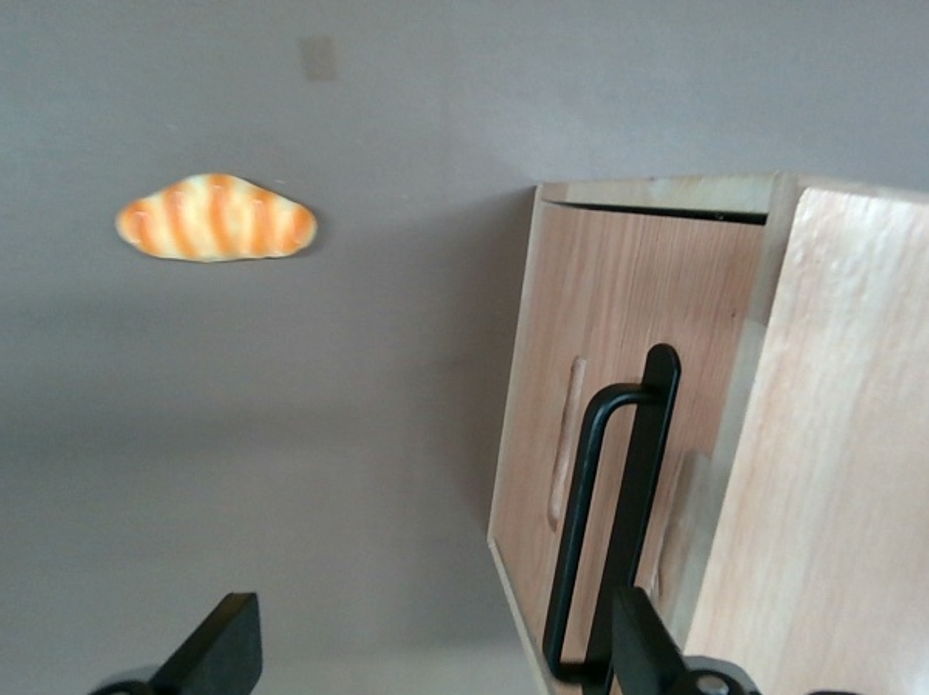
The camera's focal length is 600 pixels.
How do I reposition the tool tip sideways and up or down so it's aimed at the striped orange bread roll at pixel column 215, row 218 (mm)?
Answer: left by 174 mm, up by 122 mm
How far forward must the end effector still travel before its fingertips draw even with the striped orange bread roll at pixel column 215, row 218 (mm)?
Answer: 290 mm
